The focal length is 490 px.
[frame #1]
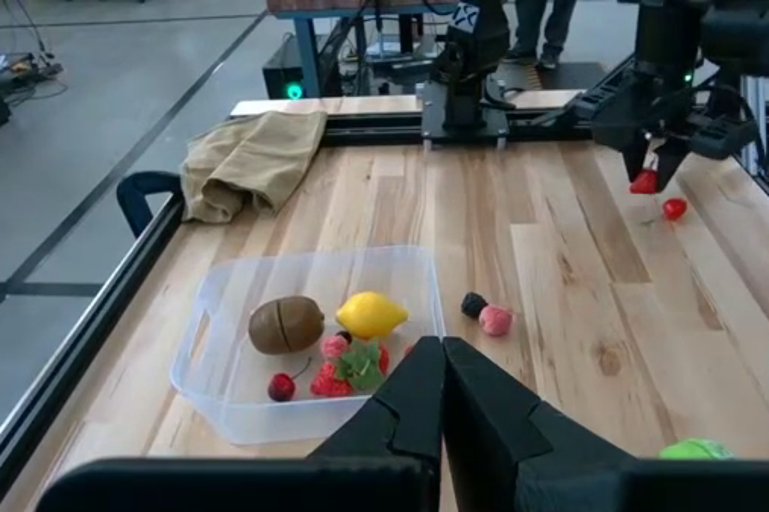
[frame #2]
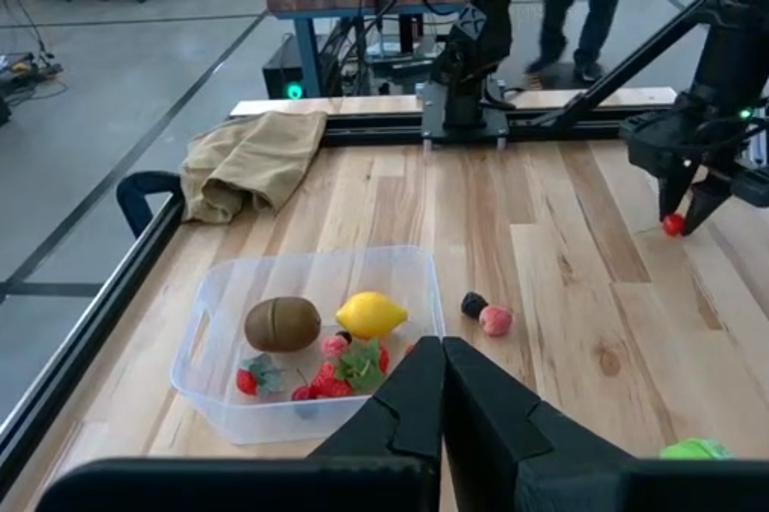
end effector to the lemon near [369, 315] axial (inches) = 11.6
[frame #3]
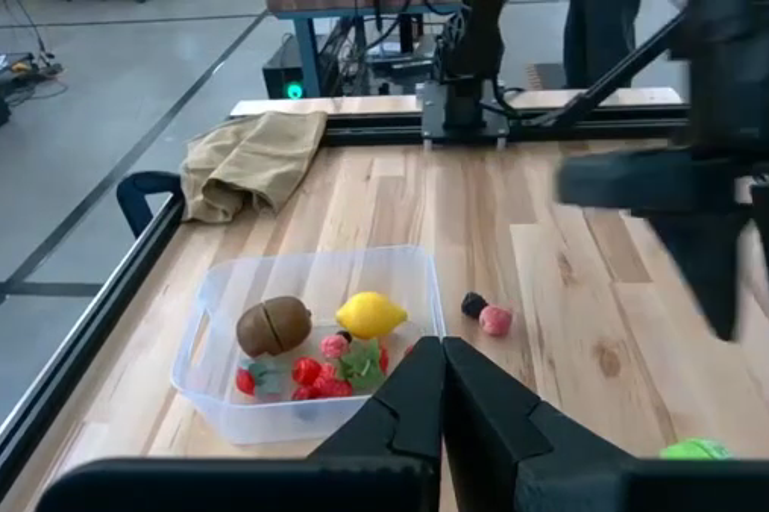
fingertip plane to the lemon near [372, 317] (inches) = 11.5
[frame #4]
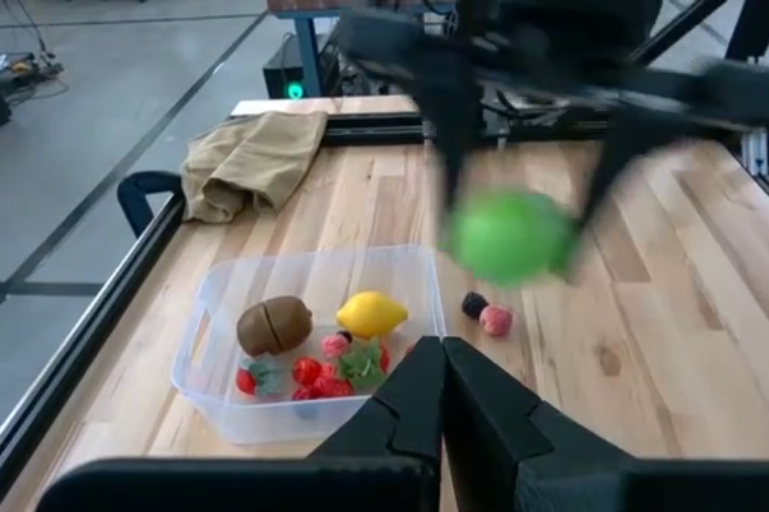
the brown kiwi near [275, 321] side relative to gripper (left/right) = left
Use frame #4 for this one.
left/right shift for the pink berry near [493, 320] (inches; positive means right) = 2.8
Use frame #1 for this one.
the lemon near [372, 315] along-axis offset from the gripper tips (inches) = 11.6
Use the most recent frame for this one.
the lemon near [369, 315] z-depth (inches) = 16.8
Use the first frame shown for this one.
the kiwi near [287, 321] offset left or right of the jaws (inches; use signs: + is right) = -4.4
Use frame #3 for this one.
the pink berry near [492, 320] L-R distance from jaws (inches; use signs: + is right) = 2.8
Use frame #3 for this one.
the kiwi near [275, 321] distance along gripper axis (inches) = 11.4
